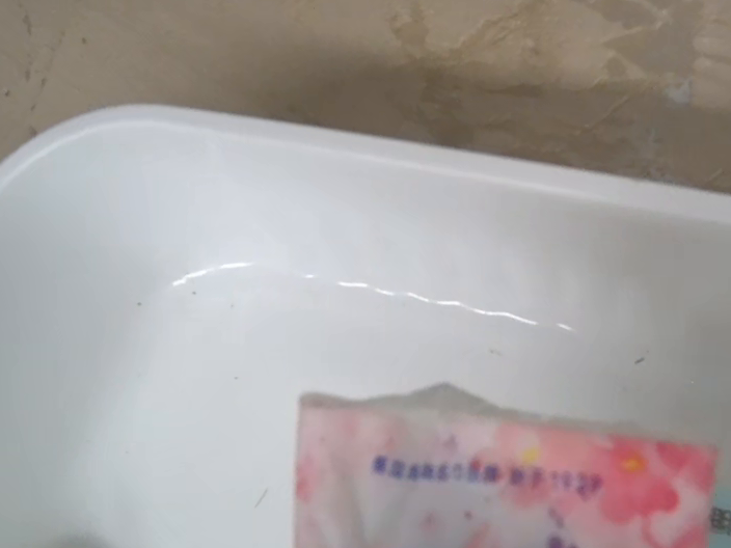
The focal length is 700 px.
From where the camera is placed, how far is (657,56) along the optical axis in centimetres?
22.3

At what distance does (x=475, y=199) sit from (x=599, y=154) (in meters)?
0.075

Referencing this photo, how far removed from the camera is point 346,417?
0.228 ft

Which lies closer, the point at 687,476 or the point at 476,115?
the point at 687,476

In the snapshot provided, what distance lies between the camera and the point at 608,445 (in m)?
0.067

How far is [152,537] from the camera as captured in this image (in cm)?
22.1

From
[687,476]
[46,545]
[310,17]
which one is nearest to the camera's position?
[687,476]

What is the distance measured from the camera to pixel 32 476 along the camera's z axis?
0.219 m

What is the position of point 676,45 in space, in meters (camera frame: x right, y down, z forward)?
(0.101, -0.068, 0.222)

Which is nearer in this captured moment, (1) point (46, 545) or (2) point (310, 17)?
(1) point (46, 545)

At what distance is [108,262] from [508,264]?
118 mm

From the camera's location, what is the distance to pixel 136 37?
28.7cm

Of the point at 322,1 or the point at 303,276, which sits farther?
the point at 322,1

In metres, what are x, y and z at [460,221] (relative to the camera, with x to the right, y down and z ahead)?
(0.025, -0.011, 0.175)

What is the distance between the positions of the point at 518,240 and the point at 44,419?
5.90 inches

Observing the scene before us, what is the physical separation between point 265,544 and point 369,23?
167mm

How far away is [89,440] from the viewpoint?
23.4 centimetres

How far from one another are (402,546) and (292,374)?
157 mm

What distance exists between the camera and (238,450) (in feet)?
0.724

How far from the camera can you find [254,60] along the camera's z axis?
0.269 metres

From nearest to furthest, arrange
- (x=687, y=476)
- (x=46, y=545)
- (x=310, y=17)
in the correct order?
1. (x=687, y=476)
2. (x=46, y=545)
3. (x=310, y=17)

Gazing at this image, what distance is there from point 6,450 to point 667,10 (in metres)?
0.237

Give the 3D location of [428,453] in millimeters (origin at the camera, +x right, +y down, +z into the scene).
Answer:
(7, 17, 67)
